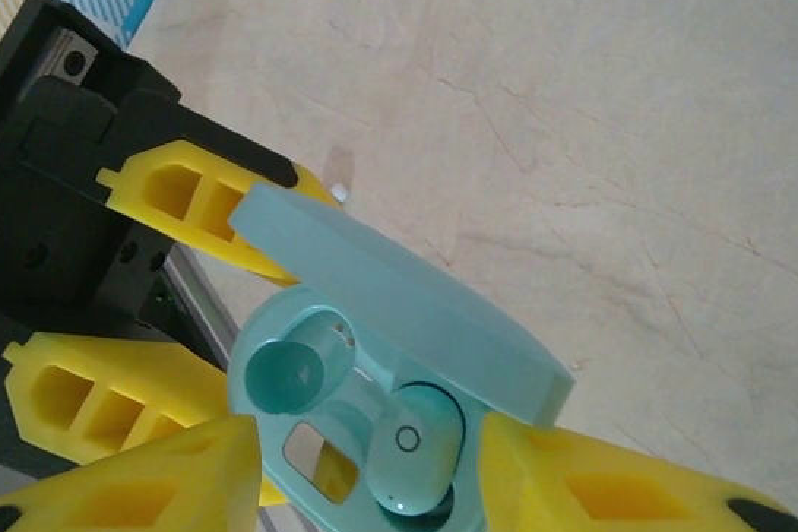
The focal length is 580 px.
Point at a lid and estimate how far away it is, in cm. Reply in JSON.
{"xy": [436, 320], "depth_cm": 7.1}
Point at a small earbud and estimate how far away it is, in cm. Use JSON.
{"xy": [417, 440], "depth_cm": 9.3}
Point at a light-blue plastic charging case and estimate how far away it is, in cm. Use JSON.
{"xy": [374, 323], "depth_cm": 7.2}
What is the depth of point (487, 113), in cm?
33.4
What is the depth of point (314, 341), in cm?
11.5
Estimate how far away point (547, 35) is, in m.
0.319
